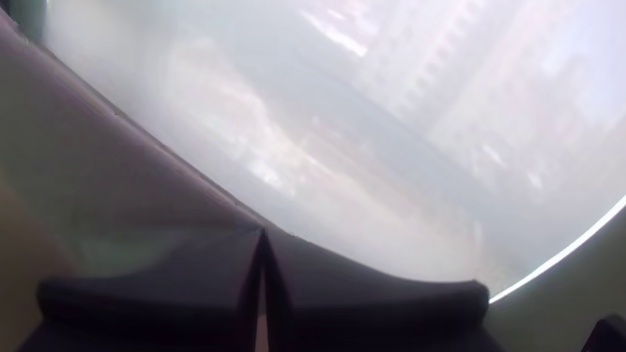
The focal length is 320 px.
measured depth of pixel (429, 206) (centimetres) = 73.3
closest between pixel (174, 48) and pixel (501, 59) = pixel (501, 59)
real distance pixel (504, 6) to pixel (429, 206) (centimetres) = 47.1
farthest of pixel (518, 214) and pixel (504, 6) = pixel (518, 214)
pixel (493, 209) observed depth (centimetres) = 66.8
3D distance between pixel (533, 107) and pixel (518, 214) (centimetres) = 26.1
pixel (533, 107) camera depth (centimetres) = 51.2
Euclidean pixel (501, 59)–pixel (174, 48) (centimetres) = 76.8
